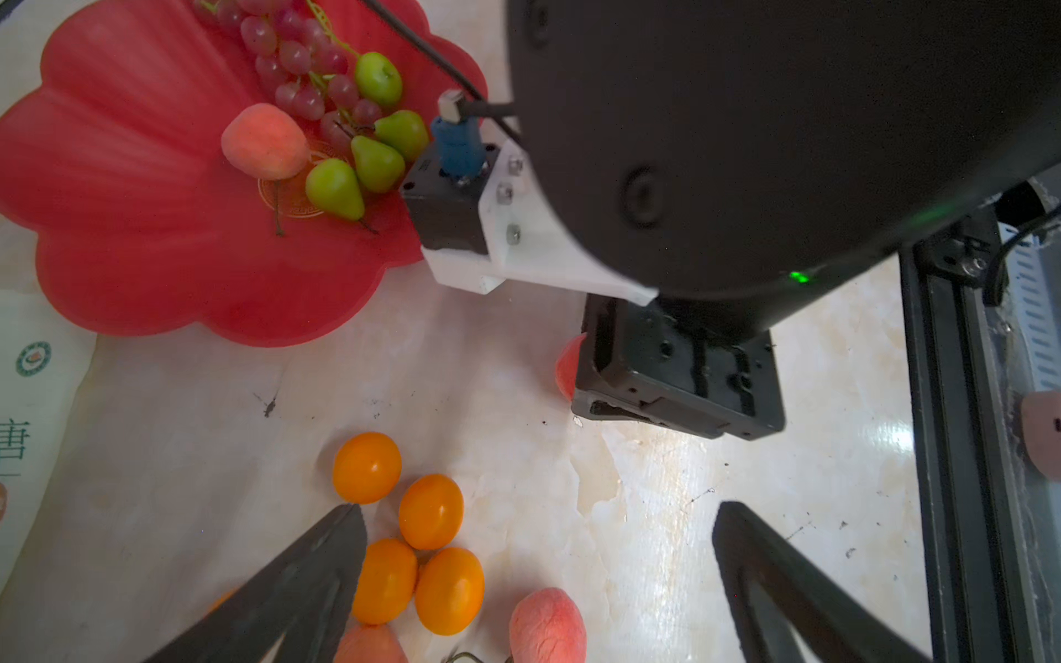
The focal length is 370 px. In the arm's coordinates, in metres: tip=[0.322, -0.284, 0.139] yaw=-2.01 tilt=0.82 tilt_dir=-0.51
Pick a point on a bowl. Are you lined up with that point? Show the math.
Bowl: at (114, 258)
Spot straight below the gripper: (513, 491)
Error right in the picture ≈ -0.211 m
Error up in the picture ≈ 0.109 m
Picture right, in the arm's axes = (cos(yaw), sin(yaw)) = (cos(-2.01), sin(-2.01)) = (-0.425, -0.905)
Picture up, in the arm's axes = (-sin(yaw), cos(yaw)) = (0.905, -0.425)
Move = error right · picture right + error up · picture up = -0.211 · (-0.425, -0.905) + 0.109 · (0.905, -0.425) = (0.188, 0.145) m
Target = tip + move = (0.322, -0.284) + (0.188, 0.145) = (0.510, -0.139) m
Length of the move = √(0.188² + 0.145²) = 0.237 m
Lined up (within 0.02 m)? 0.237 ≥ 0.02, so no
